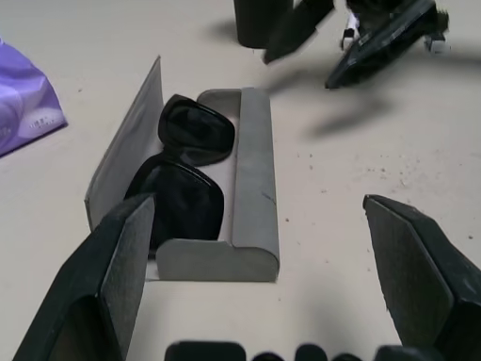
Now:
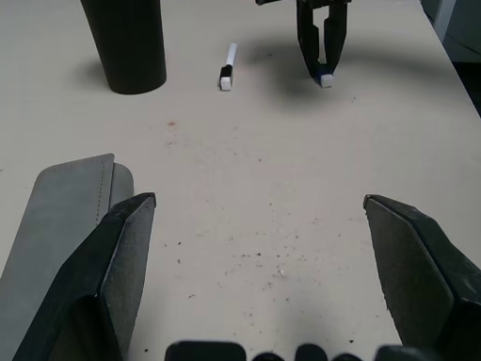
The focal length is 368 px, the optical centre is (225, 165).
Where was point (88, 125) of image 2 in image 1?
[221, 69]
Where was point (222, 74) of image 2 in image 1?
[345, 35]
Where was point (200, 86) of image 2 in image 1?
[319, 46]
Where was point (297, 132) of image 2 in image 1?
[416, 86]
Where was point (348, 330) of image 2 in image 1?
[462, 229]
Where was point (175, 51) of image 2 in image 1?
hidden
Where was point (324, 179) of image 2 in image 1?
[441, 123]
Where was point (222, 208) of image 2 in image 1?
[344, 135]
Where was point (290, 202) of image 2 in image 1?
[408, 136]
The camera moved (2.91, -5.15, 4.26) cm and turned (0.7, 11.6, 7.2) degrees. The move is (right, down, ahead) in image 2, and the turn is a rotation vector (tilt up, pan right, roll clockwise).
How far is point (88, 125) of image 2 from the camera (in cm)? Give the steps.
In image 1: (221, 69)
Lens distortion: small
Without the rotation = (221, 69) rotated by (-0.7, -11.6, -7.2) degrees = (133, 77)
Shift in y = 77 - 125 = -48 px
Pixels from centre = 77 - 165 = -88 px
Depth = (focal length × move down - pixels from centre × move ahead) / shift = (368 × (-5.15) - (-88) × 4.26) / (-48) = (-1895.2 - (-374.88)) / (-48) = -1520.32 / (-48) = 31.7 cm
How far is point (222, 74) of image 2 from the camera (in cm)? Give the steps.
In image 1: (345, 35)
Lens distortion: small
Without the rotation = (345, 35) rotated by (-0.7, -11.6, -7.2) degrees = (251, 36)
Shift in y = 36 - 74 = -38 px
Pixels from centre = 36 - 165 = -129 px
Depth = (focal length × move down - pixels from centre × move ahead) / shift = (368 × (-5.15) - (-129) × 4.26) / (-38) = (-1895.2 - (-549.54)) / (-38) = -1345.66 / (-38) = 35.4 cm
